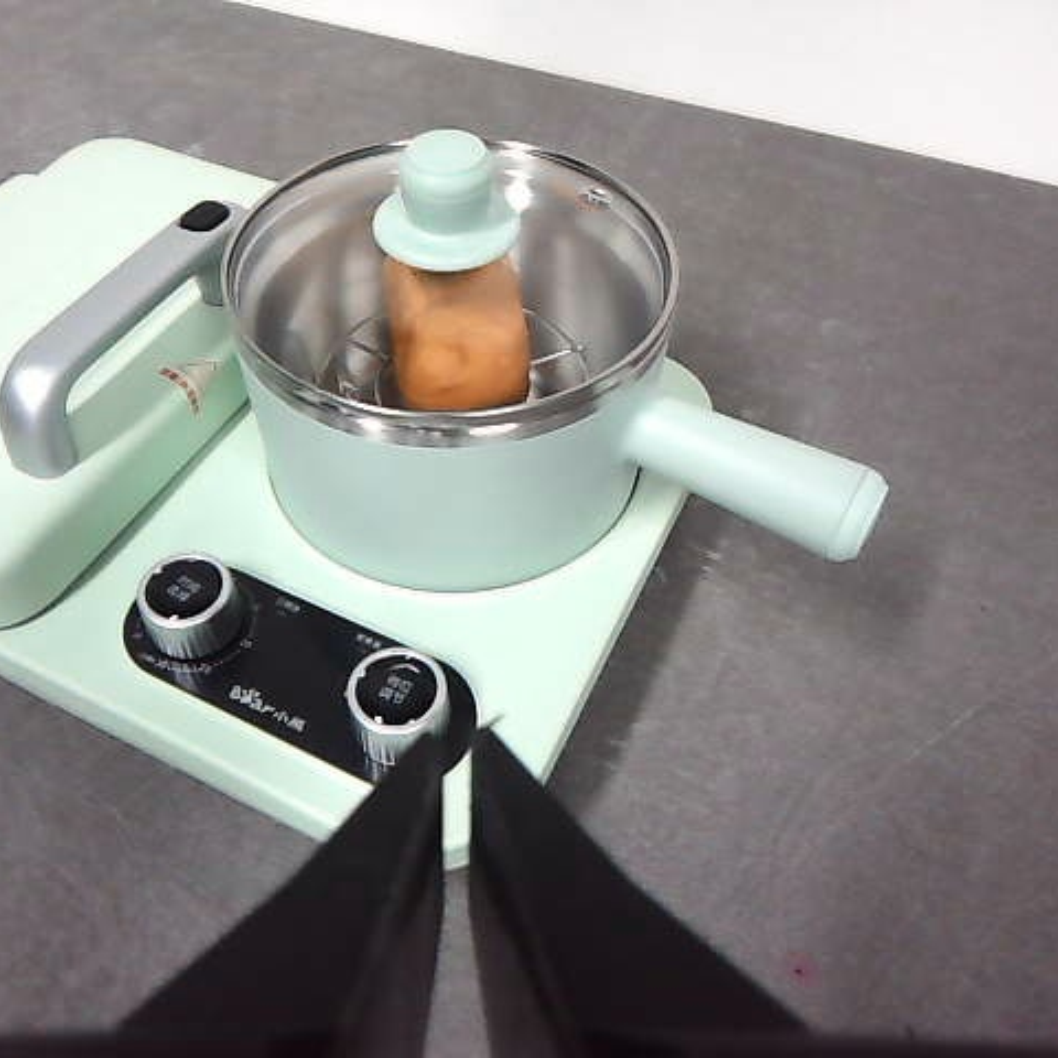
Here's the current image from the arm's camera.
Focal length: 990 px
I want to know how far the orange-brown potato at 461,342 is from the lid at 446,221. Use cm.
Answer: About 4.2 cm
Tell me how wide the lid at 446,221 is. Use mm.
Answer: About 40 mm
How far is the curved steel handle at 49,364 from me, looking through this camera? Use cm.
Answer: About 34.6 cm
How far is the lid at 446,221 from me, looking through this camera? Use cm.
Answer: About 31.6 cm
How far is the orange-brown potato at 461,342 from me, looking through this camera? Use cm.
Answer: About 34.0 cm
